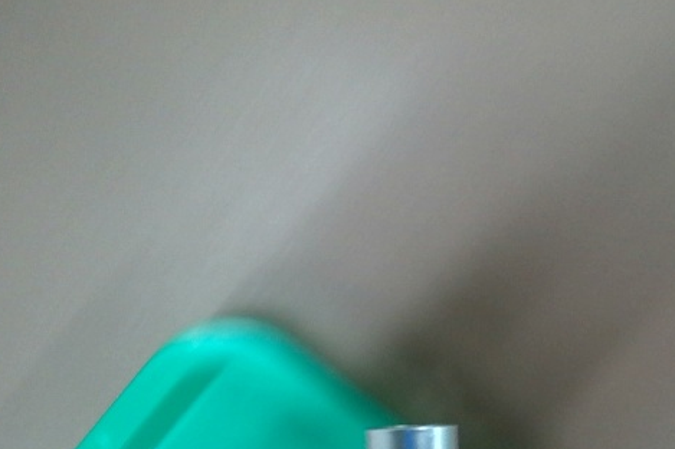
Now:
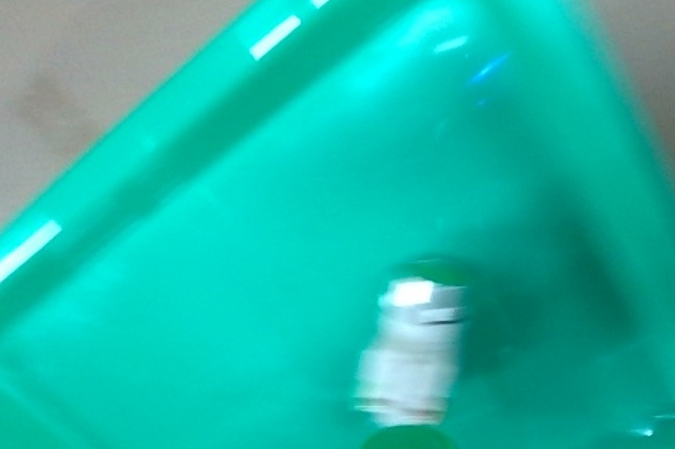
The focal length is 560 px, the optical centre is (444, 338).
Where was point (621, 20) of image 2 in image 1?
[358, 356]
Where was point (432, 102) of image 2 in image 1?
[248, 440]
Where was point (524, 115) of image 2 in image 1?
[316, 429]
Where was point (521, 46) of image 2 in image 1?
[294, 394]
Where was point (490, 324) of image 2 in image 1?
out of view
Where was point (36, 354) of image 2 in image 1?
out of view
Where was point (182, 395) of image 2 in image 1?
out of view
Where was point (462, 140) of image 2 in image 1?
out of view
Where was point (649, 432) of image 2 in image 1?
out of view
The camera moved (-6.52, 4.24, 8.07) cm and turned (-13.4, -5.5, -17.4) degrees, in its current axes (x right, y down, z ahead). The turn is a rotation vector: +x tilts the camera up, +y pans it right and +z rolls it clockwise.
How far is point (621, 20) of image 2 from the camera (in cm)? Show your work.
Match in image 1: (358, 356)
Lens distortion: small
Without the rotation = (358, 356) rotated by (13.4, 5.5, 17.4) degrees = (429, 207)
Parallax in x = 429 - 621 = -192 px
Pixels from centre = 429 - 444 = -15 px
Depth = (focal length * move right - pixels from centre * move ahead) / parallax = (560 * (-6.52) - (-15) * 8.07) / (-192) = (-3651.2 - (-121.05)) / (-192) = -3530.15 / (-192) = 18.4 cm
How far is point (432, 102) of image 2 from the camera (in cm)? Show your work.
Match in image 1: (248, 440)
Lens distortion: small
Without the rotation = (248, 440) rotated by (13.4, 5.5, 17.4) degrees = (305, 256)
Parallax in y = 256 - 102 = 154 px
Pixels from centre = 256 - 338 = -82 px
Depth = (focal length * move down - pixels from centre * move ahead) / parallax = (560 * 4.24 - (-82) * 8.07) / 154 = (2374.4 - (-661.74)) / 154 = 3036.14 / 154 = 19.7 cm
